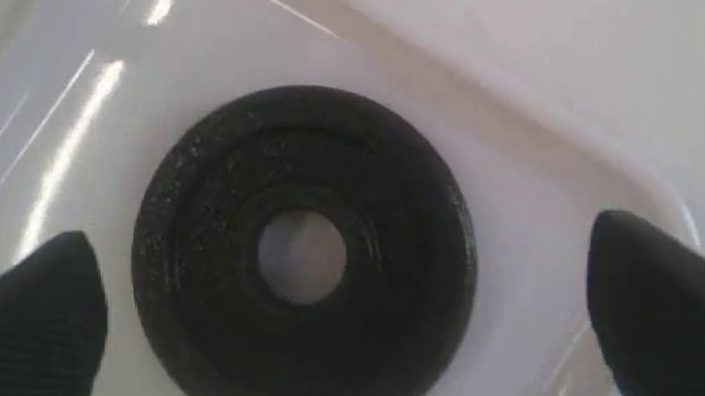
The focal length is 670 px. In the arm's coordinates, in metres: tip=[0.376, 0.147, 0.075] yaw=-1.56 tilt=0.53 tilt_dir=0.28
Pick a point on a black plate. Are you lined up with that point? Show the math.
Black plate: pixel (400, 294)
Going straight down, the gripper lands at: (357, 282)
Gap right in the image ≈ 0.012 m
Gap up in the image ≈ -0.002 m
Image right, in the arm's axes = (cos(yaw), sin(yaw)) = (cos(-1.56), sin(-1.56)) = (0.011, -1.000)
Image up, in the arm's axes = (-sin(yaw), cos(yaw)) = (1.000, 0.011)
Move = gap right × image right + gap up × image up = 0.012 × (0.011, -1.000) + (-0.002) × (1.000, 0.011) = (-0.002, -0.012) m
Goal = tip + move = (0.376, 0.147) + (-0.002, -0.012) = (0.374, 0.135) m
Distance to move = √((-0.002)² + (-0.012)²) = 0.012 m
Lined up (within 0.02 m)? 0.012 < 0.02, so yes
